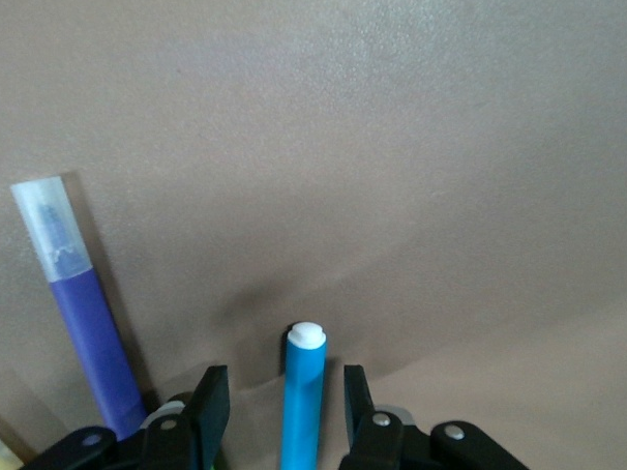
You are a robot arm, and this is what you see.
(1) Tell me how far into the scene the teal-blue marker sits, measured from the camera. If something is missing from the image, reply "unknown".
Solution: 15.8 cm
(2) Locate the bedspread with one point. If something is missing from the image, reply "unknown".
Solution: unknown
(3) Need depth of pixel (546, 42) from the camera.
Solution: 14.9 cm
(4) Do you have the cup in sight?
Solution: No
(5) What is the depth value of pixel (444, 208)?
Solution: 15.9 cm
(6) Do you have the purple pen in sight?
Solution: Yes
